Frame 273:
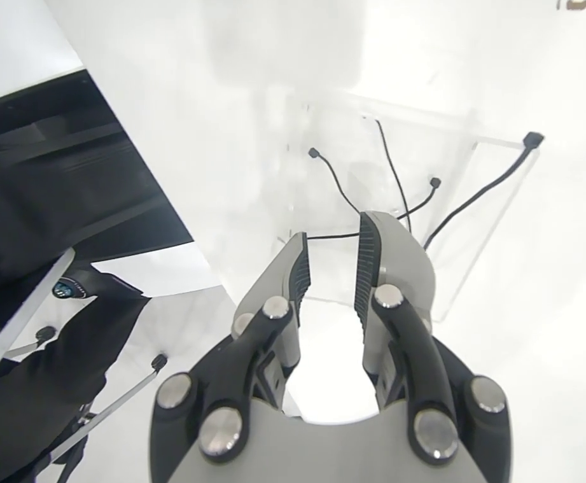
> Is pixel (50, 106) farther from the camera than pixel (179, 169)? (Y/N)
Y
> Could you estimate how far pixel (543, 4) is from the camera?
10 centimeters
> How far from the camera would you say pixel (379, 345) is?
8 centimeters
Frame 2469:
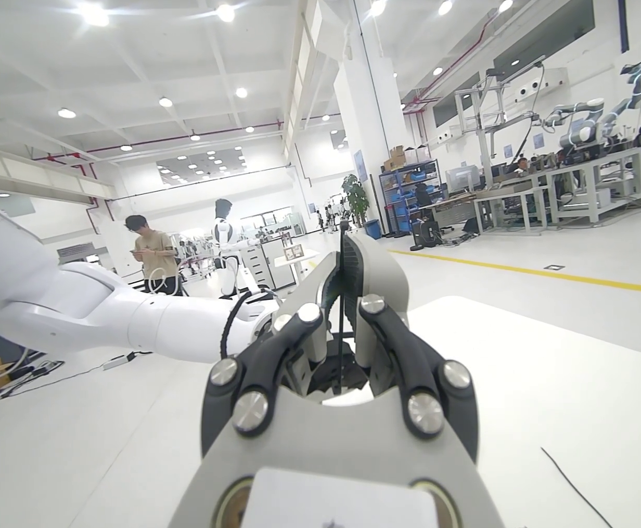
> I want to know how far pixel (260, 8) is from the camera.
385 centimeters
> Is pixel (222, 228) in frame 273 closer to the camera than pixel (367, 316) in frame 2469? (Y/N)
N
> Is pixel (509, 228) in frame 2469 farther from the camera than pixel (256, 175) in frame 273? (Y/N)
Y
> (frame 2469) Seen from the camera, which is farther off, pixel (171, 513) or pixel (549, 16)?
pixel (549, 16)
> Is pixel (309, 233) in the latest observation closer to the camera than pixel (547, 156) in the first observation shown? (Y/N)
N
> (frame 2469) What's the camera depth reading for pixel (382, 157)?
434 centimeters
